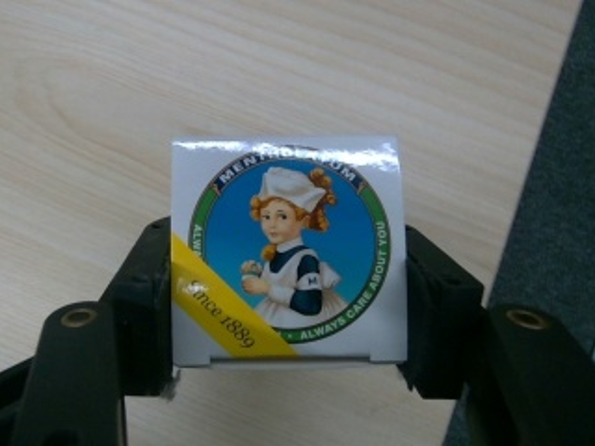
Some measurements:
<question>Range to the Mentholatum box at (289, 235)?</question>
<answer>That's 8.1 cm.</answer>
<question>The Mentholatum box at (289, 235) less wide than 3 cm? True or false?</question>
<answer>false</answer>
